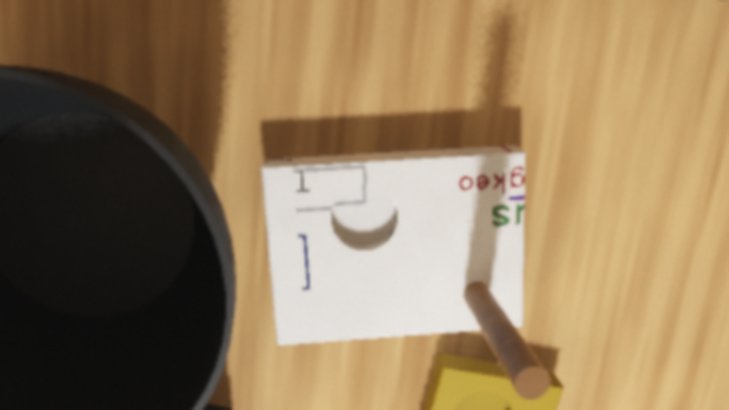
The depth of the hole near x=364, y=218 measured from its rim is 0.5 cm.
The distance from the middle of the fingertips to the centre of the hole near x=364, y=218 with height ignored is 2.4 cm.
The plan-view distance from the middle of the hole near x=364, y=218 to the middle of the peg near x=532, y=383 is 4.3 cm.
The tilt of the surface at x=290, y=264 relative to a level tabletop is 0 degrees.
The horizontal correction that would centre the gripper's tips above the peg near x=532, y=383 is 4.1 cm.
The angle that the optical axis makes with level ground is 76 degrees.
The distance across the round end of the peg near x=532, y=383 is 0.9 cm.
